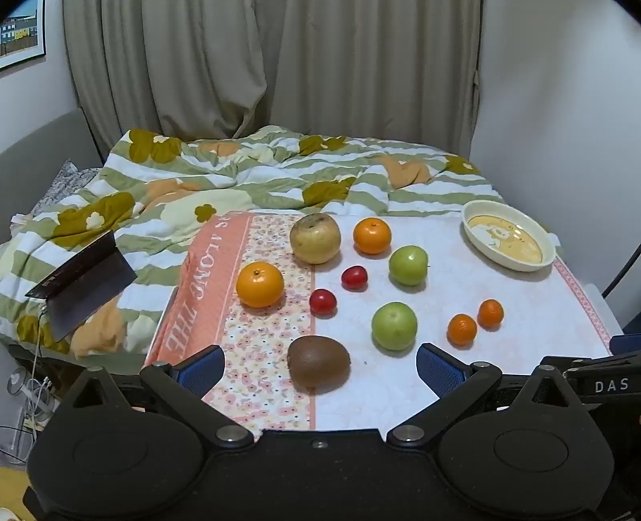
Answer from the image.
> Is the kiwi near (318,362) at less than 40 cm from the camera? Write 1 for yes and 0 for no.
1
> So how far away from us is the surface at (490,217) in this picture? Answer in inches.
20.8 in
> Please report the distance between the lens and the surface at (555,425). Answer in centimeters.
5.1 cm
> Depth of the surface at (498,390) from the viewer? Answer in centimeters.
8.4 cm
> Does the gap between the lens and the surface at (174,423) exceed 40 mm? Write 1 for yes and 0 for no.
1
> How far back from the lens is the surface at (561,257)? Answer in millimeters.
634 mm
